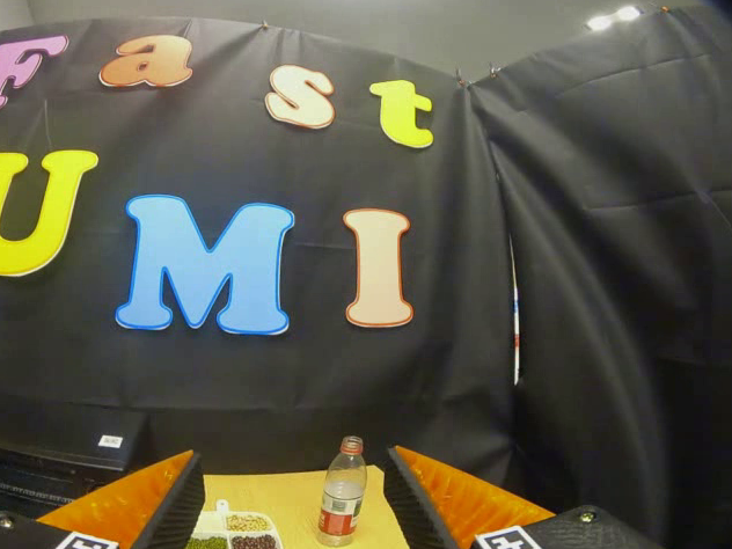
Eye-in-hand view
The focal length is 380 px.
Q: Depth reading at point (566, 146)?
A: 46 centimeters
B: 81 centimeters
A: B
Q: how far away is point (315, 431) from the camera in this shot
A: 37 centimeters
B: 67 centimeters
A: B
Q: Point (458, 177) is how far from the camera?
A: 30 centimeters
B: 93 centimeters
C: 43 centimeters
D: 64 centimeters
A: B
Q: What depth would a depth sensor at the camera report for point (308, 104)?
A: 112 centimeters
B: 77 centimeters
C: 163 centimeters
A: B
Q: If I'm looking through this camera, how far away is point (158, 63)?
A: 96 centimeters
B: 62 centimeters
C: 40 centimeters
D: 150 centimeters
A: B
Q: What's the range from the camera to point (399, 183)?
A: 40 centimeters
B: 177 centimeters
C: 19 centimeters
D: 84 centimeters
A: D
